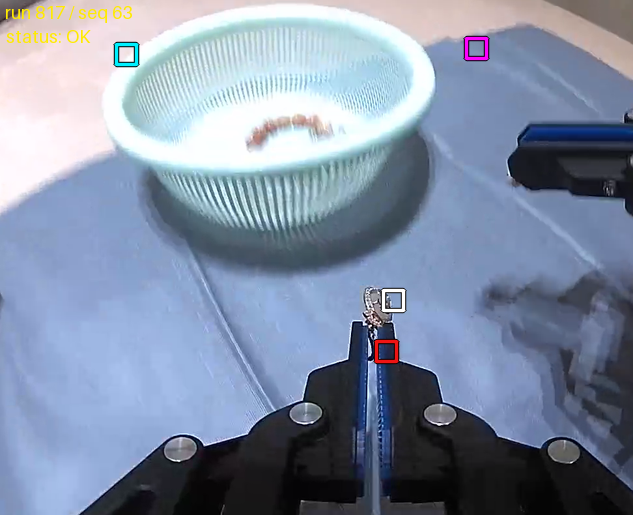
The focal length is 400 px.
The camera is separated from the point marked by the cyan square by 399 millimetres.
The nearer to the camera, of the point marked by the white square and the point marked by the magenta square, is the point marked by the white square.
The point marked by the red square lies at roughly 104 millimetres from the camera.
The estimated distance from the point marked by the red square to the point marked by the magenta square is 391 millimetres.
